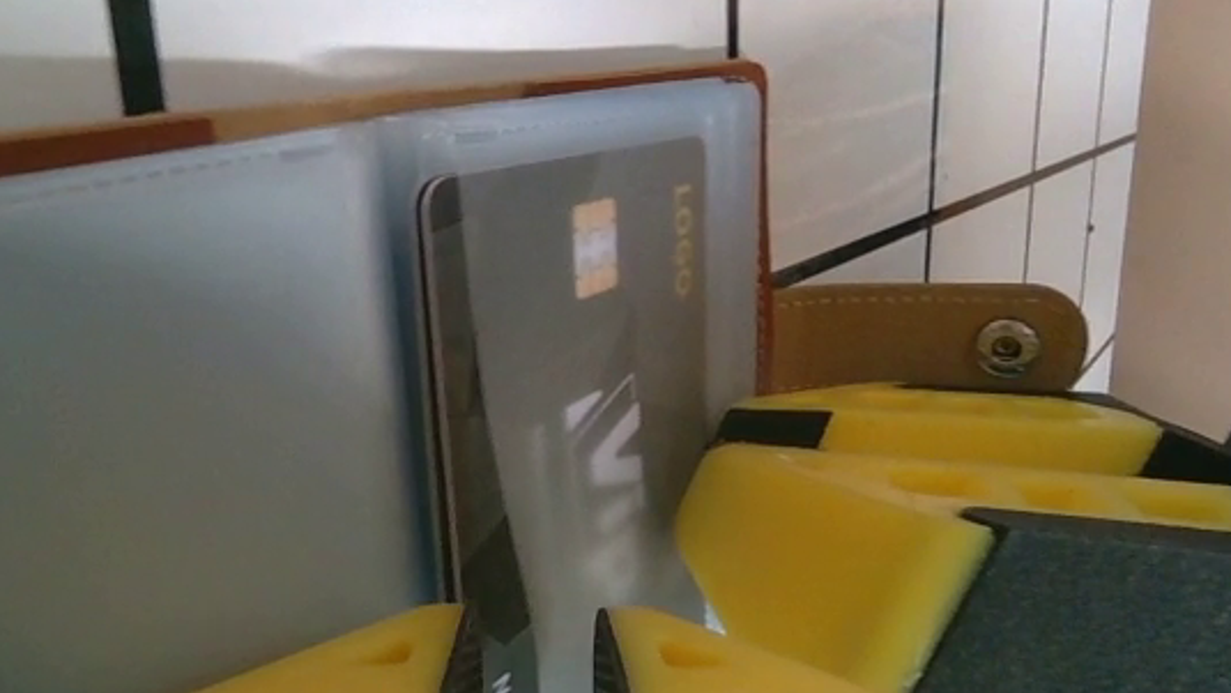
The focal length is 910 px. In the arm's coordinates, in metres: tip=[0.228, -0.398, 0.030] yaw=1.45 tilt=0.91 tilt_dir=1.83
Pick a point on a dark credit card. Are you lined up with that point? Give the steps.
Dark credit card: pixel (576, 381)
Going straight down, the gripper lands at: (486, 625)
Offset right in the image ≈ 0.015 m
Offset up in the image ≈ 0.025 m
Image right, in the arm's axes = (cos(yaw), sin(yaw)) = (cos(1.45), sin(1.45)) = (0.121, 0.993)
Image up, in the arm's axes = (-sin(yaw), cos(yaw)) = (-0.993, 0.121)
Move = offset right · image right + offset up · image up = 0.015 · (0.121, 0.993) + 0.025 · (-0.993, 0.121) = (-0.023, 0.018) m
Target = tip + move = (0.228, -0.398) + (-0.023, 0.018) = (0.205, -0.380) m
Length of the move = √((-0.023)² + 0.018²) = 0.029 m
Lined up (within 0.02 m)? 0.029 ≥ 0.02, so no
